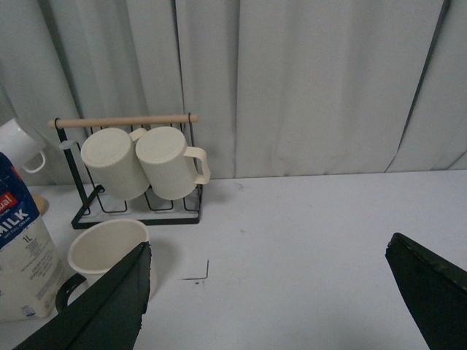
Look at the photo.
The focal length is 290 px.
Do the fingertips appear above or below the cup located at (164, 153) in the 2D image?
Below
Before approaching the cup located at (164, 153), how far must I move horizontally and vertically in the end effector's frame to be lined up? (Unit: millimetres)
Left 108 mm, down 106 mm
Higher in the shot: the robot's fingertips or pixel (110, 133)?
Pixel (110, 133)
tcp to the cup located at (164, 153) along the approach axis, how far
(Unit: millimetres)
299 mm
